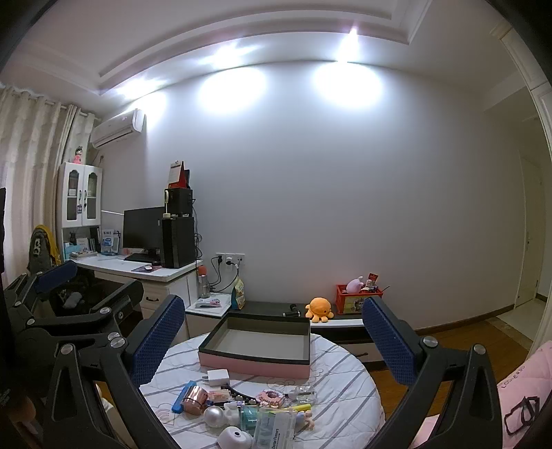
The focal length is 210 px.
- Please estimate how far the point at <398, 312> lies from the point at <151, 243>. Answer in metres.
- ~2.21 m
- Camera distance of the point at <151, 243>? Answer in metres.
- ~1.61 m
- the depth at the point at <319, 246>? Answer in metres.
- ~1.58 m
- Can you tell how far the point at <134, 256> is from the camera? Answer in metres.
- ~1.65 m
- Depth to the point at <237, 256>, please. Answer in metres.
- ~1.68 m
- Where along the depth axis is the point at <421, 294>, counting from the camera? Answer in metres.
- ~1.49 m
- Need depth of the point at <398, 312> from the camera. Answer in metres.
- ~1.53 m
